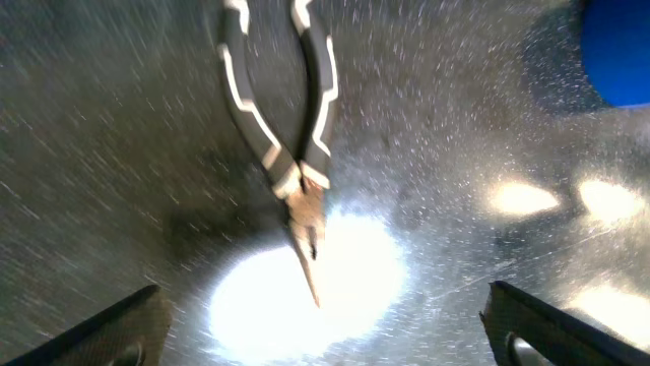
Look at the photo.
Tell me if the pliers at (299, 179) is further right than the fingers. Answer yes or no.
No
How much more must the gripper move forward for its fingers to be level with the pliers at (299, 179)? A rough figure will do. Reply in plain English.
The along-axis distance from the fingertips to the pliers at (299, 179) works out to 0.08 meters.
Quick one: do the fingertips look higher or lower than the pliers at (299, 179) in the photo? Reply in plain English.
The fingertips are lower in the photo.
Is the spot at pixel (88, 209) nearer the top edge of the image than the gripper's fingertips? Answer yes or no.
Yes.
